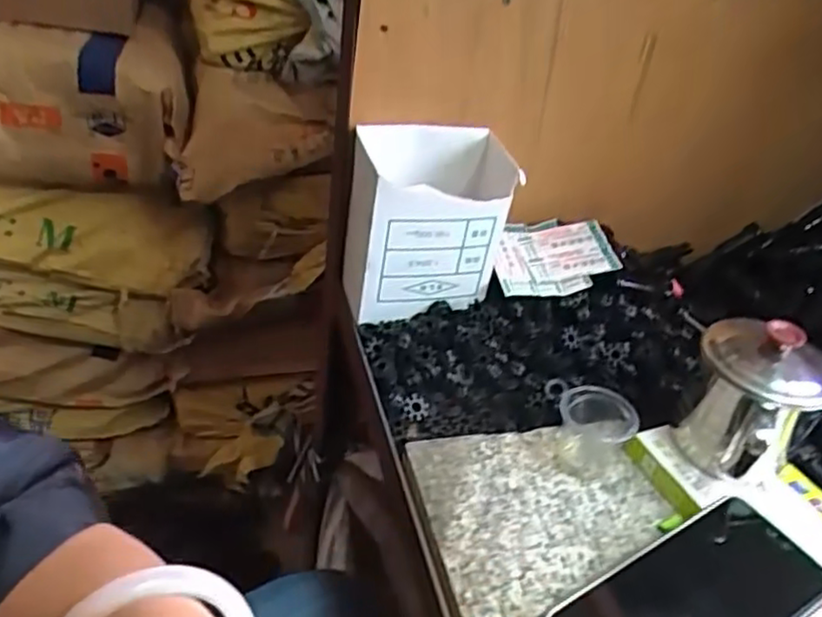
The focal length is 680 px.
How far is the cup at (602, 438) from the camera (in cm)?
46.9
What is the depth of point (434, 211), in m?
0.527
